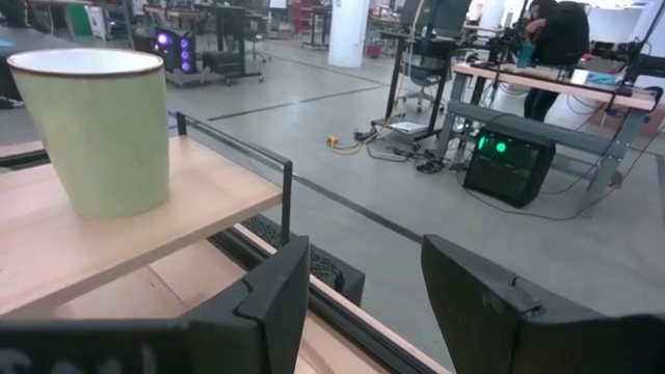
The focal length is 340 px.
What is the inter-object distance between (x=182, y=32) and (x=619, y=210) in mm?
4753

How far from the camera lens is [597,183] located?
7.751 feet

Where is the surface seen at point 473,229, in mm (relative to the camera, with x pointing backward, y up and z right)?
(-2140, -251, 891)

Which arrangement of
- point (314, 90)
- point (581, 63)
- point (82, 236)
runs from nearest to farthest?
point (82, 236)
point (581, 63)
point (314, 90)

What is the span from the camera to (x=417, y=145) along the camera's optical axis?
10.408ft

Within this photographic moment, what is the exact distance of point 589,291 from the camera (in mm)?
1734

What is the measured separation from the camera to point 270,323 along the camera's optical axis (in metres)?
0.064

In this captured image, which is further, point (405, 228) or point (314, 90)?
point (314, 90)

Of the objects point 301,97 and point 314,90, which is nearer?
point 301,97

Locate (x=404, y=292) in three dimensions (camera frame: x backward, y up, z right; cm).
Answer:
(-161.2, -49.2, 34.2)

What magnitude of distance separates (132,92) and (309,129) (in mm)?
3257

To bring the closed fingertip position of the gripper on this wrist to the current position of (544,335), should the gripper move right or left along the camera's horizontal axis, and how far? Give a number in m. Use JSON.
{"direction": "right", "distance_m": 0.023}

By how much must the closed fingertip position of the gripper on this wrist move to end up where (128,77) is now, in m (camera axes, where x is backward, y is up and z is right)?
(-0.119, 0.095, -0.150)

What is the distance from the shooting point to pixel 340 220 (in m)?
2.083

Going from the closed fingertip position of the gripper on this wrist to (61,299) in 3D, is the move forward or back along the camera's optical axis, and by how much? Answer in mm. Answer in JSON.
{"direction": "forward", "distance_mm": 101}

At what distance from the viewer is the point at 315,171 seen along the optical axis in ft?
8.599

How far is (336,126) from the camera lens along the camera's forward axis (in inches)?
140.64

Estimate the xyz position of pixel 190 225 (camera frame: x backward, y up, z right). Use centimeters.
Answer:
(-27.7, -3.0, -11.7)

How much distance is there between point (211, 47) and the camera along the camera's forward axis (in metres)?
4.470

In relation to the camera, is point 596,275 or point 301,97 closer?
point 596,275

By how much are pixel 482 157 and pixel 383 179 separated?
0.746 metres

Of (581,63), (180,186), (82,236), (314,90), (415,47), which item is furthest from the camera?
(314,90)

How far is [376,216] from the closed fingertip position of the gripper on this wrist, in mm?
2071

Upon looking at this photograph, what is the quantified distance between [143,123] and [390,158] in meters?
2.805

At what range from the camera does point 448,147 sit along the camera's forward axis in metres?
3.098

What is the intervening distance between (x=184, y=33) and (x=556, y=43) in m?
3.887

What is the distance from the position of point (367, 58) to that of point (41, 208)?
6.319 metres
